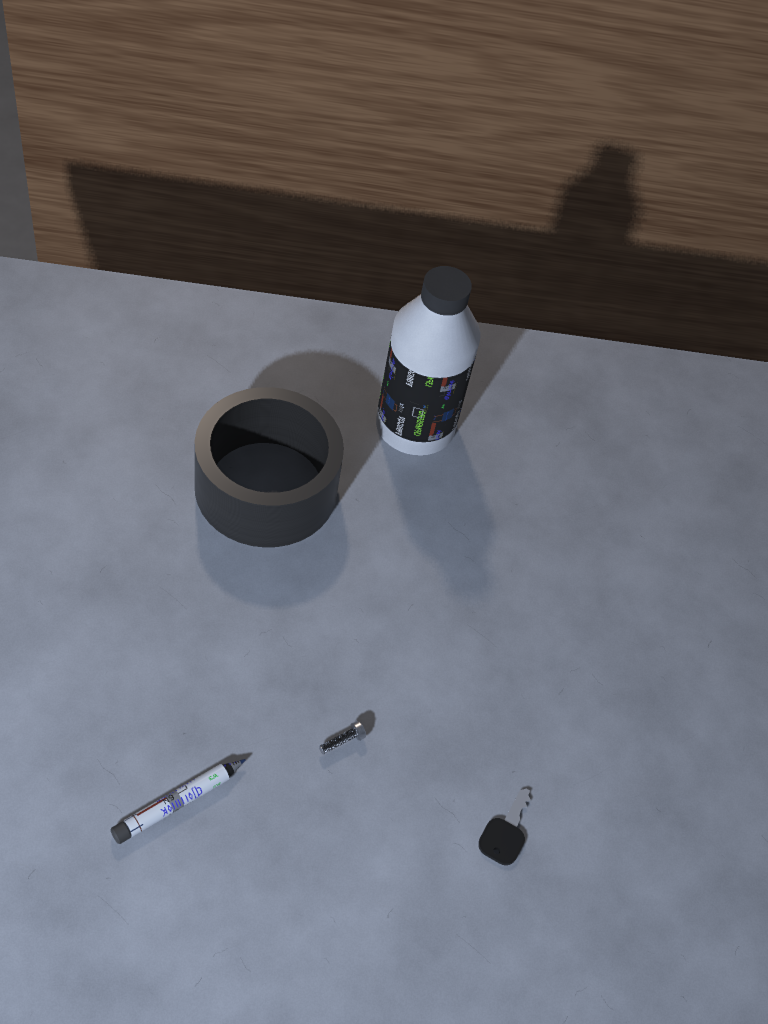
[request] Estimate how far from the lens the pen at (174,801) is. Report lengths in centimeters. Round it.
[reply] 71 cm
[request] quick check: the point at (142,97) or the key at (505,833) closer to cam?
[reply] The key at (505,833)
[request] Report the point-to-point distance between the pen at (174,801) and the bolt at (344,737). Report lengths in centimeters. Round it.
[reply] 11 cm
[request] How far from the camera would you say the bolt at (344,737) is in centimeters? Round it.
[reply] 75 cm
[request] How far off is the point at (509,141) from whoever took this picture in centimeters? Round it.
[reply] 122 cm
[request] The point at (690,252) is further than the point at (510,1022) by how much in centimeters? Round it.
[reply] 64 cm
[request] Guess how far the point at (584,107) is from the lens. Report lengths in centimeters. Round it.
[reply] 118 cm
